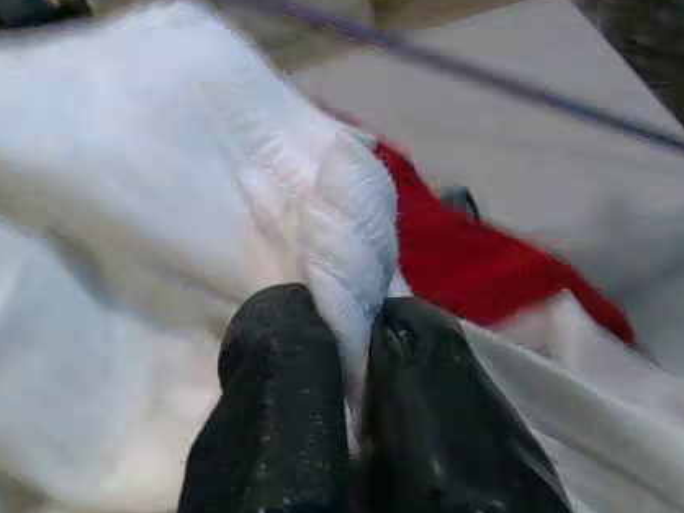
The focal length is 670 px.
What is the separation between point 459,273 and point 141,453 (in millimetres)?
232

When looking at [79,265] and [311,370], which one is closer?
[311,370]

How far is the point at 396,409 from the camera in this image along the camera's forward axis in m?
0.070

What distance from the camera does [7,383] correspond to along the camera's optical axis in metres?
0.101

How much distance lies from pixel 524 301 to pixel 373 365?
240mm

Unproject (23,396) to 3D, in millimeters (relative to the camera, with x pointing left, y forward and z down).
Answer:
(50, 101, 22)

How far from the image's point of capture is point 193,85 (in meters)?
0.110

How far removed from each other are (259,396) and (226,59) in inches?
2.71

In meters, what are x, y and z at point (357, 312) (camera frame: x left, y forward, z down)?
(-0.002, 0.082, 0.007)

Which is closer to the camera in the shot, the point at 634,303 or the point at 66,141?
the point at 66,141

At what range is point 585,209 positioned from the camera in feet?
1.267

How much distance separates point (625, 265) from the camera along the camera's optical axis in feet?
1.139

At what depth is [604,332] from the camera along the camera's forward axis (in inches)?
10.41

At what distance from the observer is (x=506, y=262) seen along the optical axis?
12.43 inches

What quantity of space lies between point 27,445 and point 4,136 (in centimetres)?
4.8

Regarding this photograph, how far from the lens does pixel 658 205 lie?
374 mm

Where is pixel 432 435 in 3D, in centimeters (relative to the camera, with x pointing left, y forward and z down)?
(-0.9, 6.5, 1.7)

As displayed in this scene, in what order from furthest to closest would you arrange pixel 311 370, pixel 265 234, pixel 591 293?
pixel 591 293 > pixel 265 234 > pixel 311 370

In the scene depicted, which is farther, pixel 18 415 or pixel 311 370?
pixel 18 415

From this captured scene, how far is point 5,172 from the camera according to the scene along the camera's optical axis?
0.319ft

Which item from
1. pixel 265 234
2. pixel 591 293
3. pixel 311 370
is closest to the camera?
pixel 311 370
